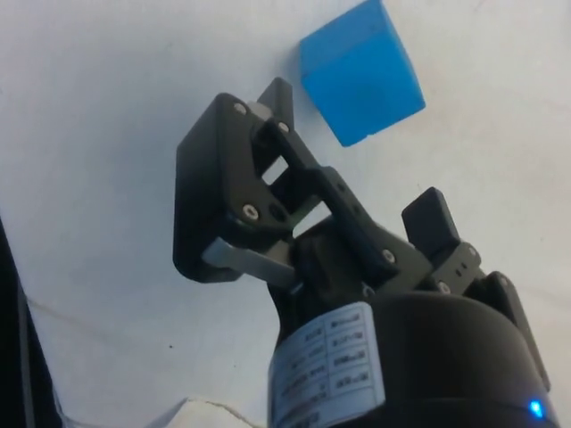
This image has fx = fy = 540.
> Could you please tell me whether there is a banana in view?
No, there isn't.
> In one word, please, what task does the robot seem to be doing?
Grasping
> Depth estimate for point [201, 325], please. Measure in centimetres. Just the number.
49.0
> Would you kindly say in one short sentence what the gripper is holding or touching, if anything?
The gripper doesn't appear to be holding anything.
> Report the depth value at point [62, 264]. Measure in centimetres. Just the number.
44.5
